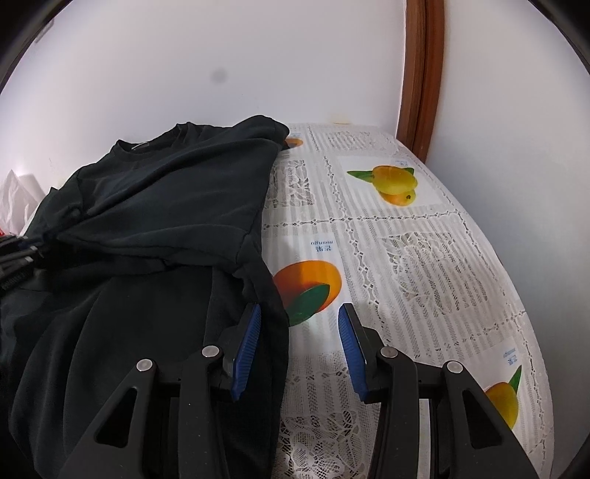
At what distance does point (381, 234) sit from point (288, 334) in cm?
11.0

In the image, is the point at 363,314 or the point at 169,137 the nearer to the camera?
the point at 363,314

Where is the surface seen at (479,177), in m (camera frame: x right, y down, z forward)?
(0.264, -0.107, 0.241)

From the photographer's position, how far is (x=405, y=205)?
20.1 centimetres

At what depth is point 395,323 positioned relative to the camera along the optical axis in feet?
0.41

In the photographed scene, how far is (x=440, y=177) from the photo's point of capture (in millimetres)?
336

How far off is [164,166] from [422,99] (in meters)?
0.42

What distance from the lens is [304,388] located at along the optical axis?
102 mm

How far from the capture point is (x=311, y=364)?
11.2 centimetres

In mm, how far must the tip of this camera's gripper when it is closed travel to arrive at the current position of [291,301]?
11

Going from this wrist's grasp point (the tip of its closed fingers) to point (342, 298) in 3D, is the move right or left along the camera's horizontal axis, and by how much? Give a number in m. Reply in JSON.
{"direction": "right", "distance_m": 0.026}

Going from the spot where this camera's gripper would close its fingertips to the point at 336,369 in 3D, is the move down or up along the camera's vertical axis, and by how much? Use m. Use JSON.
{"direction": "down", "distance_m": 0.026}

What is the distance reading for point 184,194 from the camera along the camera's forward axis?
17.7cm

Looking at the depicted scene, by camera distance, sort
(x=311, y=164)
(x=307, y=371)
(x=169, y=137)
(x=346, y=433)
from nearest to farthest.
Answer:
1. (x=346, y=433)
2. (x=307, y=371)
3. (x=311, y=164)
4. (x=169, y=137)

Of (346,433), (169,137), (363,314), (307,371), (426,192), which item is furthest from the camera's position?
(169,137)

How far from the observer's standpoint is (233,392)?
0.198 ft

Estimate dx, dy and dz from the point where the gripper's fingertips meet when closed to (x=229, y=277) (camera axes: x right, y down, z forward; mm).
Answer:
(-43, -21, 6)

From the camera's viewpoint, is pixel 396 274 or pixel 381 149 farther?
pixel 381 149

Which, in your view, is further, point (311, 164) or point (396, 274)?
point (311, 164)

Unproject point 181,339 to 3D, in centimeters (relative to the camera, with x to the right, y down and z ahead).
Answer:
(-7.0, 5.3, 11.7)

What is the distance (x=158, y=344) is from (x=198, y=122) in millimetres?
383

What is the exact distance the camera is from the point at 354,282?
146mm

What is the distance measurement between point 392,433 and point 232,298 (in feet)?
0.36

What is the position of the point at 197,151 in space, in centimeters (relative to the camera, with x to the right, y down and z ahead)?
(-11.0, -10.9, 21.6)

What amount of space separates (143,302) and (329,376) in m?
0.13

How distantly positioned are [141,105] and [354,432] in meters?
0.53

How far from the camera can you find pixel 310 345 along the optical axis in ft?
0.39
